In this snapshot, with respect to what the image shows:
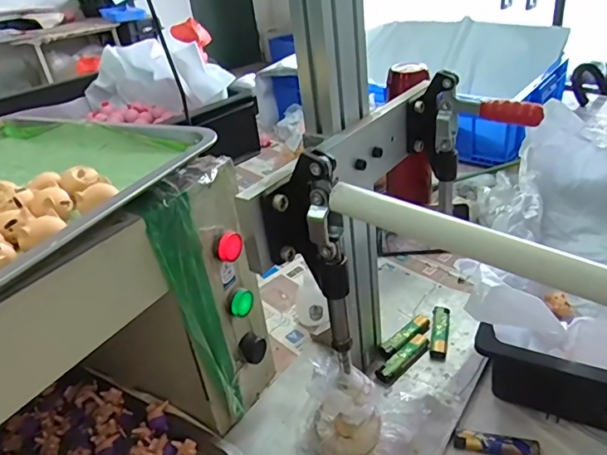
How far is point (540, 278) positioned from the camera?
0.25 m

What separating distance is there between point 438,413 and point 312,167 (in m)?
0.33

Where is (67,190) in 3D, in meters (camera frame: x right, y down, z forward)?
(-0.179, -0.028, 0.382)

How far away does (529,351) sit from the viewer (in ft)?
1.47

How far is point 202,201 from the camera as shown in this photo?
0.41 metres

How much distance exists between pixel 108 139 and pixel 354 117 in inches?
9.71

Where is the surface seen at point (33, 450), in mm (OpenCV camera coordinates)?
(-279, 232, 523)

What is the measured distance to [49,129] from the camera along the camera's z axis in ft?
1.73

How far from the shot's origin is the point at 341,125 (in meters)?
0.40

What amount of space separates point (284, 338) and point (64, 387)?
0.847 feet

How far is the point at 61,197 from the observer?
0.37 metres

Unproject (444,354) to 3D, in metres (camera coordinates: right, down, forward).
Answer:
(0.167, 0.150, 0.557)

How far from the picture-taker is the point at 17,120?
1.798ft

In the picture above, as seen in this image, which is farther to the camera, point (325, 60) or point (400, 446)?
point (400, 446)

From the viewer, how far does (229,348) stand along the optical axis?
19.21 inches

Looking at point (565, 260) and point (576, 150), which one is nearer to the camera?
point (565, 260)

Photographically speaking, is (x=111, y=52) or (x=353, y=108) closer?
(x=353, y=108)

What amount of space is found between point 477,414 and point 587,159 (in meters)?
0.44

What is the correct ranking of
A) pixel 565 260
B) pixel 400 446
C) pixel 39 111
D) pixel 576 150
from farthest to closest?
pixel 39 111, pixel 576 150, pixel 400 446, pixel 565 260

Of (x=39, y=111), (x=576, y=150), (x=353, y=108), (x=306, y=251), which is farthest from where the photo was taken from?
(x=39, y=111)

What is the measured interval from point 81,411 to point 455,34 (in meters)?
1.17

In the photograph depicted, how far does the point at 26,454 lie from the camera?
52.0 centimetres

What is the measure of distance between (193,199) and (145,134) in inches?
4.22
